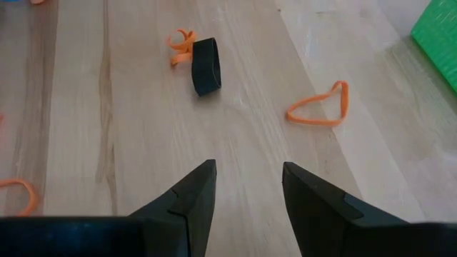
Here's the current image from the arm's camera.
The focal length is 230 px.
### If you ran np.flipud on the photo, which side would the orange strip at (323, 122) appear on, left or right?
right

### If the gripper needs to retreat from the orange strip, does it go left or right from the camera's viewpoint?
left

